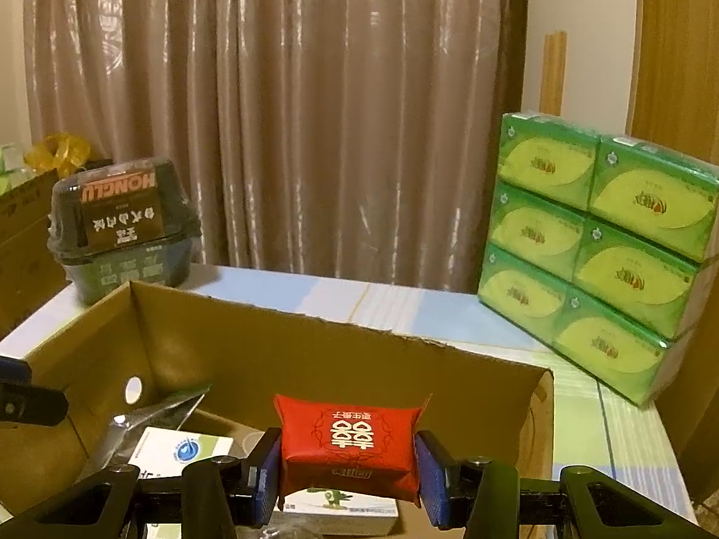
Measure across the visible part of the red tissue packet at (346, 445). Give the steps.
Real span ≈ 2.6 cm
Endpoints: (343, 490), (349, 405)
Span in the image = sqrt((349 - 343)^2 + (490 - 405)^2) = 85 px
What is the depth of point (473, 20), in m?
1.018
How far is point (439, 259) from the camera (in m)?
1.446
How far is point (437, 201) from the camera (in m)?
1.343
